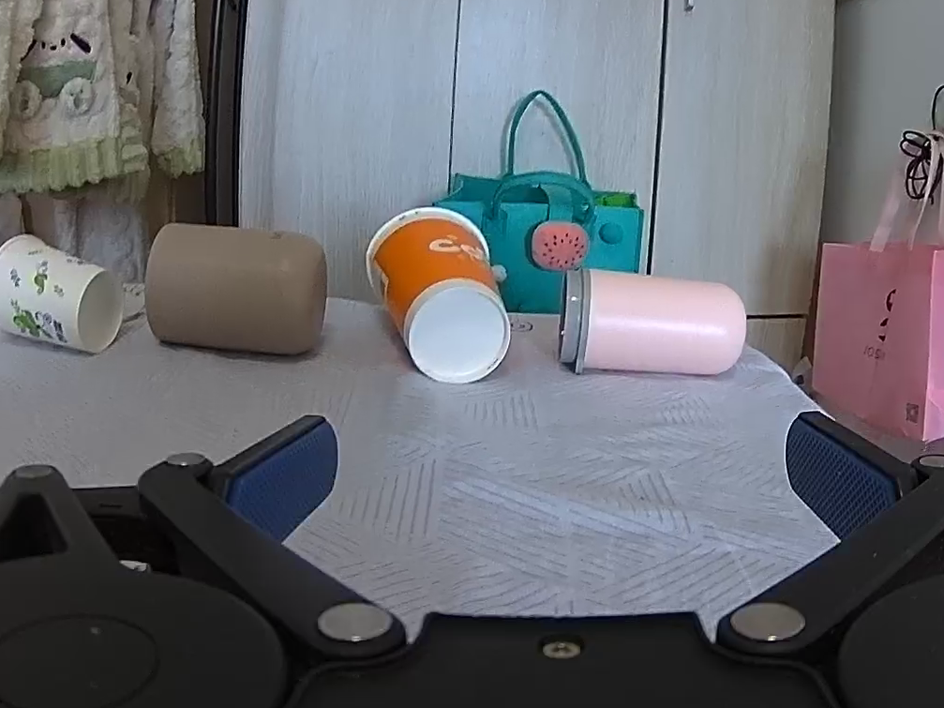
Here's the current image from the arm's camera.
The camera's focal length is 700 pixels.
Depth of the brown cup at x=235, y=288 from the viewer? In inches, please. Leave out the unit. 14.6
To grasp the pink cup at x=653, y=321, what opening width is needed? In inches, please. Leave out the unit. 2.3
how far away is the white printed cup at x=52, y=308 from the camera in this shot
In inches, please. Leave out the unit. 13.2
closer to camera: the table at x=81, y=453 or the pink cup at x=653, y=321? table
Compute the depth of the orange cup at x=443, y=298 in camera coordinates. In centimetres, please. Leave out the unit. 37.8
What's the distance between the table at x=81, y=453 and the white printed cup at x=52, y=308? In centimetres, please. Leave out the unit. 13.9
